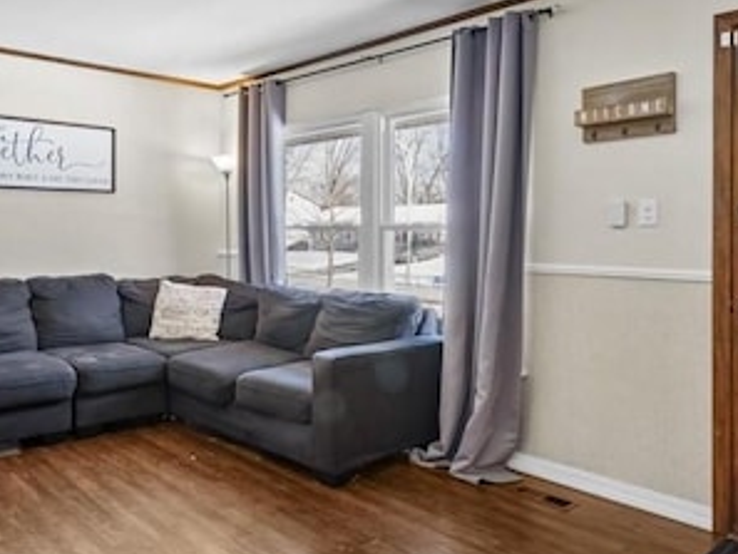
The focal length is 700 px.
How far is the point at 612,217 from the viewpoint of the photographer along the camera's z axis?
10.8 feet

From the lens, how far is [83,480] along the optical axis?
3.27 m

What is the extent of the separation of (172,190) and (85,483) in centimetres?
258

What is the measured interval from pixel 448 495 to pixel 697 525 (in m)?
0.98

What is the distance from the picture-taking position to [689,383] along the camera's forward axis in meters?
3.11

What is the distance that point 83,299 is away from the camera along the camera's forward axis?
173 inches

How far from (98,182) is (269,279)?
4.61 feet

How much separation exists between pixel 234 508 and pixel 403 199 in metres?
2.08

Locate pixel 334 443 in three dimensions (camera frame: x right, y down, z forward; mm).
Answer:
(-183, 756, 3282)

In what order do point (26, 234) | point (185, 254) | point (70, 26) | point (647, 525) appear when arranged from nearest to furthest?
point (647, 525), point (70, 26), point (26, 234), point (185, 254)

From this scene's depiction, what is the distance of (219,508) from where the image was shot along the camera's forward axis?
9.98ft

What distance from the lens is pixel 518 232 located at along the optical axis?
347cm

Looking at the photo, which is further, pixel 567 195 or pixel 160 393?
pixel 160 393

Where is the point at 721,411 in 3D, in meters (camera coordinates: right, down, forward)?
(1.36, 0.52, 3.02)

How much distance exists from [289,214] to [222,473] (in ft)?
6.87

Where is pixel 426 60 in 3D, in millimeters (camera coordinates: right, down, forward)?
(307, -1258, 4062)

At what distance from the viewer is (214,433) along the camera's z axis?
404cm

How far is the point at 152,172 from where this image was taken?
508cm

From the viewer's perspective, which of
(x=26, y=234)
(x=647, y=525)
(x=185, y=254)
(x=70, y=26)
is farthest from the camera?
(x=185, y=254)

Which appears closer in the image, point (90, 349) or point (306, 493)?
point (306, 493)

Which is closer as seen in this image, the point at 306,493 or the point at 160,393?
the point at 306,493

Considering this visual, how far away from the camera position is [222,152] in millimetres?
5554

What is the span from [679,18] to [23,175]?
3.81 metres
